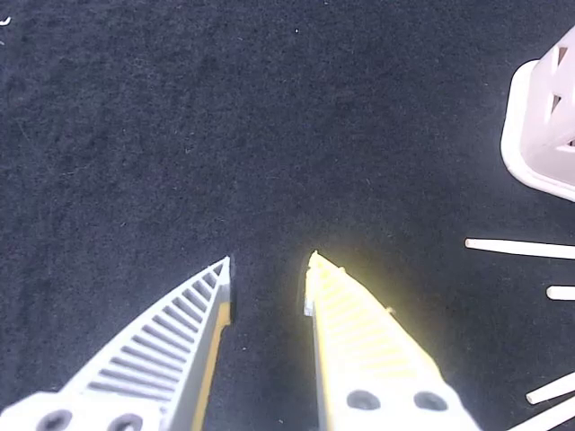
Pixel <548, 192>: how much farther than pixel <48, 386> (m)? No need to be exact.
0.04 meters
Pixel <285, 35>: how much farther than pixel <560, 392> (m)? No need to be exact.
0.04 meters
How far does the camera sit from the basket at <543, 125> (m)? No need to be exact.
0.17 meters
Tell me the distance between the camera and pixel <545, 112>. [m] No need to be exact.
0.17 meters
Tell me how far into the scene pixel <173, 197> sits, measured from the camera. [m] No need to be exact.
0.17 meters
